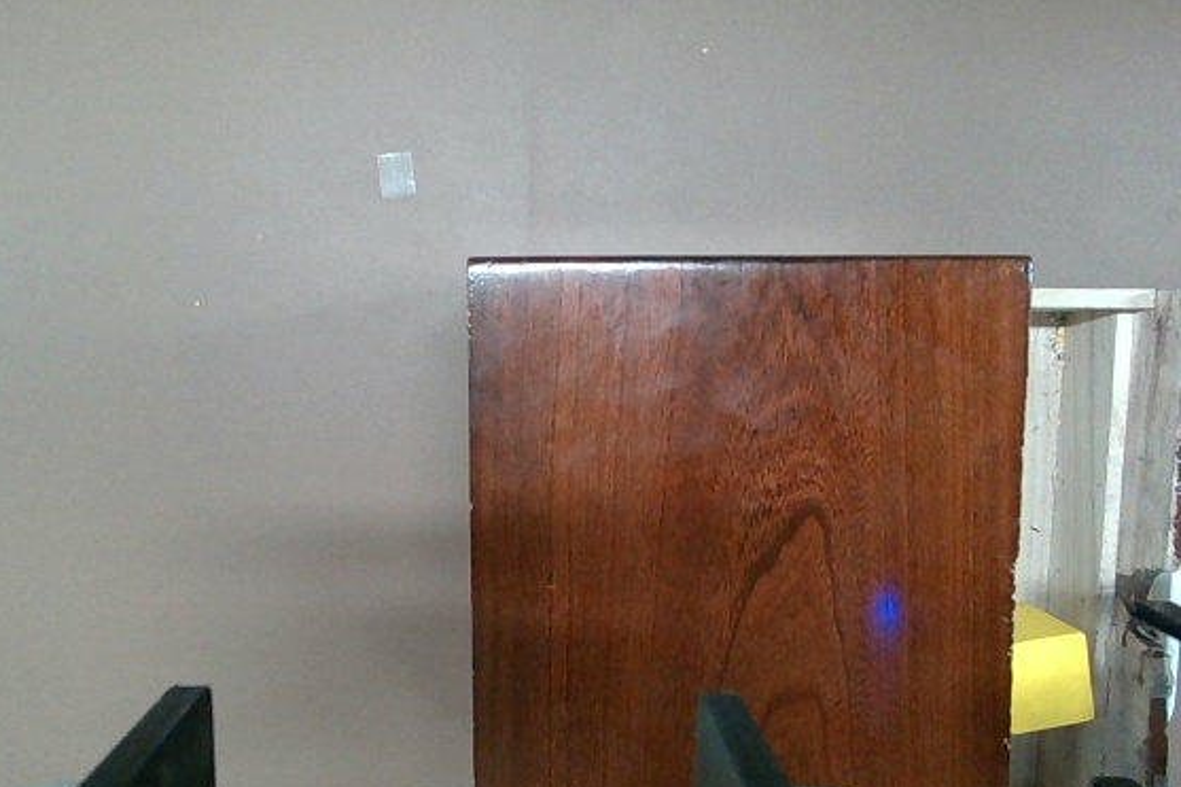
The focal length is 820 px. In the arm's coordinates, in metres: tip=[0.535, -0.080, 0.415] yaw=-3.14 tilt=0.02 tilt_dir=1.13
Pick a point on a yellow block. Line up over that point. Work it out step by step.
Yellow block: pixel (1050, 671)
Going straight down, the gripper lands at: (492, 483)
Gap right in the image ≈ 0.289 m
Gap up in the image ≈ -0.112 m
Image right, in the arm's axes = (cos(yaw), sin(yaw)) = (cos(-3.14), sin(-3.14)) = (-1.000, -0.002)
Image up, in the arm's axes = (-sin(yaw), cos(yaw)) = (0.002, -1.000)
Move = gap right × image right + gap up × image up = 0.289 × (-1.000, -0.002) + (-0.112) × (0.002, -1.000) = (-0.289, 0.111) m
Goal = tip + move = (0.535, -0.080) + (-0.289, 0.111) = (0.246, 0.031) m
Length of the move = √((-0.289)² + 0.111²) = 0.310 m
Lined up to begin with (within 0.02 m)? 0.310 ≥ 0.02, so no
